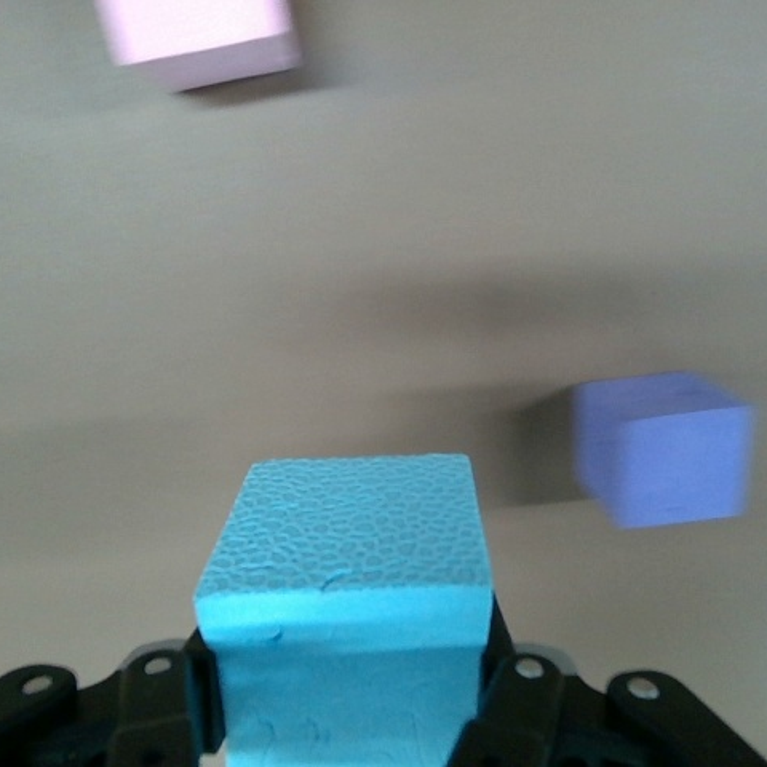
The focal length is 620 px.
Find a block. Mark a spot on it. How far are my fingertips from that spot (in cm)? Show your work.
Where the fingertips would meet: at (364, 611), depth: about 16.4 cm
Block: at (345, 590), depth: about 11.9 cm
Forward = object depth - fingertip depth = 11.9 - 16.4 = -4.5 cm
Right of the fingertips: about -0.1 cm
Down from the fingertips: about -2.0 cm
Straight-line distance = sqrt(forward^2 + right^2 + down^2) = sqrt((-4.5)^2 + (-0.1)^2 + (-2.0)^2) = 4.9 cm
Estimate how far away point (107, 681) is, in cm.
11.3
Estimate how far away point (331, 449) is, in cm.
35.2
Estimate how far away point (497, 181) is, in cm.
31.4
